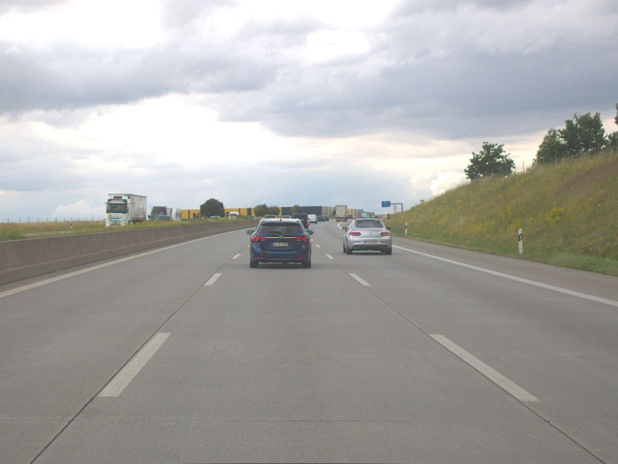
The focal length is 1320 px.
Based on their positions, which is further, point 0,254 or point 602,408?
point 0,254

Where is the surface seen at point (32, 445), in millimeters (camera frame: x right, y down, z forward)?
(-1815, 1390, 8654)

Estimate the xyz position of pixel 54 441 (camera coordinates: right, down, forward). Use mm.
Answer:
(-1685, 1378, 8746)

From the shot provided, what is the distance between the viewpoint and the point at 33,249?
31331 millimetres

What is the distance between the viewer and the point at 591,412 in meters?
10.3

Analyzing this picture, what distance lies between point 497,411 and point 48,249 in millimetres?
24403

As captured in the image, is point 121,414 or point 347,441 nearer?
point 347,441

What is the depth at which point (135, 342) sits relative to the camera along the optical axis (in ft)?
51.2

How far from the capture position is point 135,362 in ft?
43.9

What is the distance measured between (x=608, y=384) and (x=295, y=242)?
24.4 m

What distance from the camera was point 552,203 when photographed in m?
78.3

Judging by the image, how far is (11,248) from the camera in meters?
28.9

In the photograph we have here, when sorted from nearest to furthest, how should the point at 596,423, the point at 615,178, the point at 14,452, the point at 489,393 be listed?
the point at 14,452
the point at 596,423
the point at 489,393
the point at 615,178

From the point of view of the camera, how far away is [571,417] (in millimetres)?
9986

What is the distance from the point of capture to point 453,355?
14461mm

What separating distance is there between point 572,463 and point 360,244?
4287 cm

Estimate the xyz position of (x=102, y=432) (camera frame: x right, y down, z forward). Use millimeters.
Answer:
(-1438, 1383, 9198)

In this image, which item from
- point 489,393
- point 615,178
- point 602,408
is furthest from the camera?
point 615,178

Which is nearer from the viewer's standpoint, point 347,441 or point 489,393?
point 347,441

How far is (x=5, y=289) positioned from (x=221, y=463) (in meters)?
18.5

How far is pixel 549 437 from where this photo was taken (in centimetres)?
906

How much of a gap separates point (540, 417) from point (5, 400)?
167 inches

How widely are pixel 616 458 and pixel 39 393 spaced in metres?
4.98
